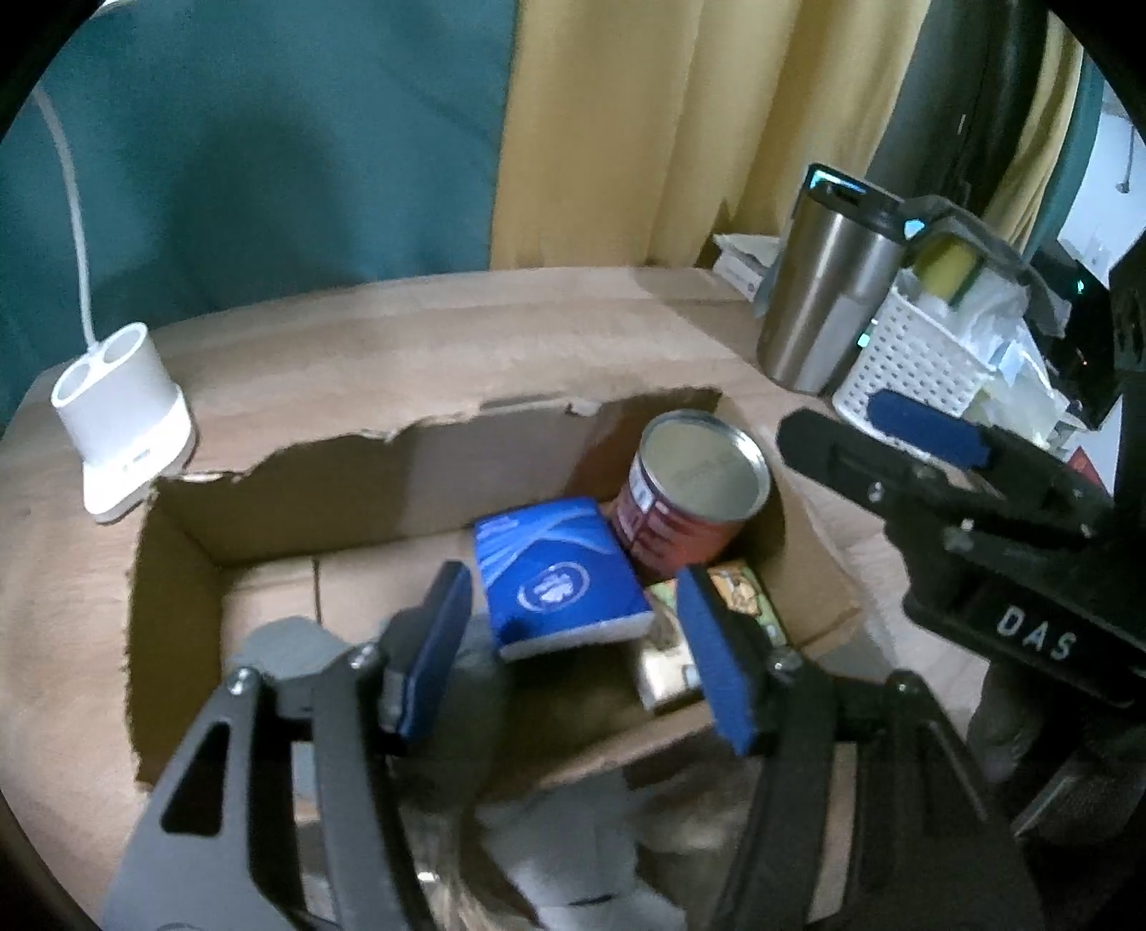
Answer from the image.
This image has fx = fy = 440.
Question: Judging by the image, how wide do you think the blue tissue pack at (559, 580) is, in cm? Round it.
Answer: approximately 5 cm

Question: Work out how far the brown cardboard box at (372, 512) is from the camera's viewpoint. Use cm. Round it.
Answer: approximately 17 cm

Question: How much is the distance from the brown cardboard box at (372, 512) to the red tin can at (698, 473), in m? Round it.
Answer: approximately 0.13 m

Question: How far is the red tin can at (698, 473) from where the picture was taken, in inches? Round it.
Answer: approximately 6 in

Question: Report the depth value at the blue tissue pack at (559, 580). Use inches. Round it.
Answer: approximately 6 in

